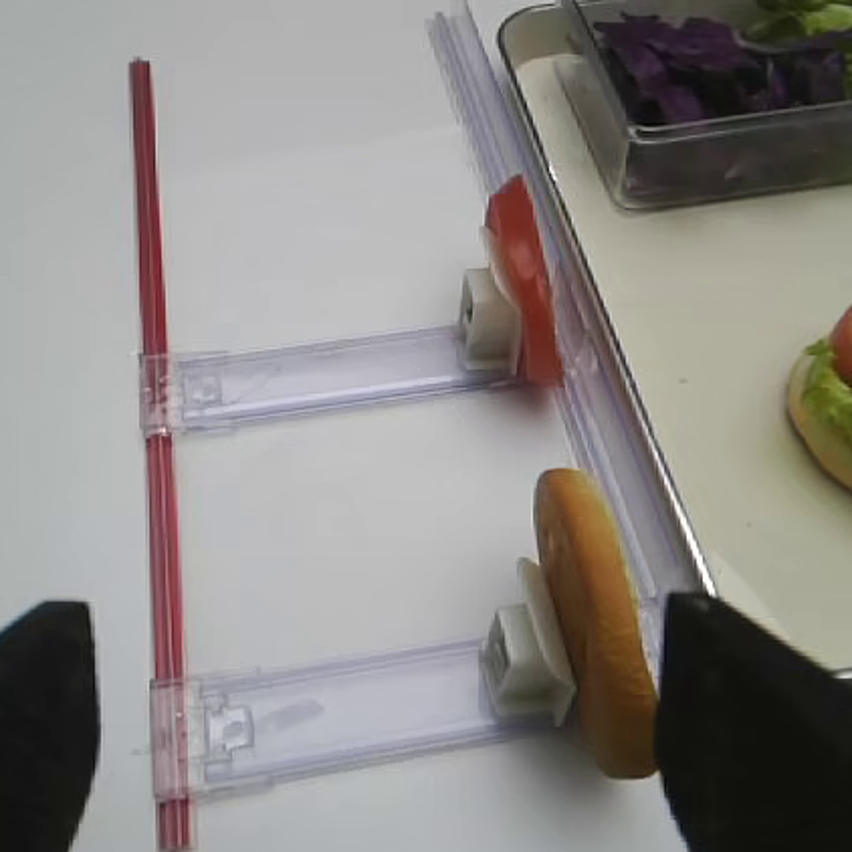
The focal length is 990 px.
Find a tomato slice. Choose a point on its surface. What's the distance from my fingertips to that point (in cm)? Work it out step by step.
Where the fingertips would meet: pixel (380, 666), depth ≈ 12.1 cm
Tomato slice: pixel (511, 213), depth ≈ 37.9 cm
Forward = object depth - fingertip depth = 37.9 - 12.1 = 25.8 cm
Right of the fingertips ≈ 5.3 cm
Down from the fingertips ≈ -11.4 cm
Distance = sqrt(forward^2 + right^2 + down^2) = sqrt(25.8^2 + 5.3^2 + (-11.4)^2) = 28.7 cm
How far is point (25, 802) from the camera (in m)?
0.10
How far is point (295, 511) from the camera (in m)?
0.38
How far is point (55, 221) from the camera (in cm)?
46.3
